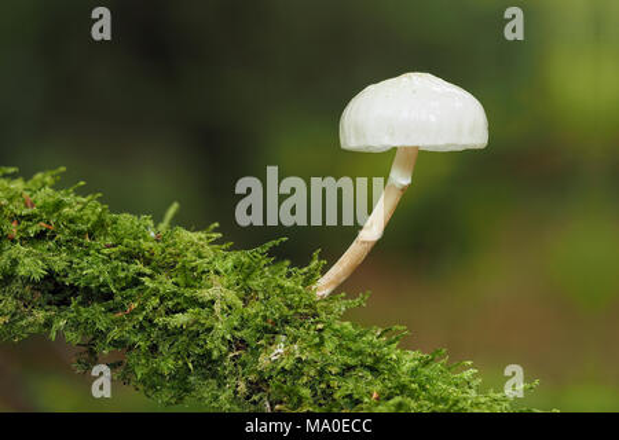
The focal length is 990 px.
<question>Compute the depth of the mushroom at pixel (410, 134) in camera coordinates.
(A) 2.6 in
(B) 7.7 in
(C) 1.5 in
(D) 4.5 in</question>
<answer>B</answer>
<question>the curved stem at pixel (372, 222) further than 4 in from cam
(A) No
(B) Yes</question>
<answer>B</answer>
<question>Distance of the spot at pixel (249, 312) from the lens?
(A) 3.2 in
(B) 6.7 in</question>
<answer>B</answer>
<question>What is the depth value of the spot at pixel (355, 349)?
(A) 6.5 in
(B) 1.5 in
(C) 3.2 in</question>
<answer>A</answer>
<question>distance from the curved stem at pixel (372, 222) to the spot at pixel (249, 312)?
(A) 1.0 in
(B) 1.8 in
(C) 0.5 in</question>
<answer>B</answer>
<question>I'd like the distance from the camera to the spot at pixel (300, 310).
(A) 14.2 in
(B) 6.8 in</question>
<answer>B</answer>
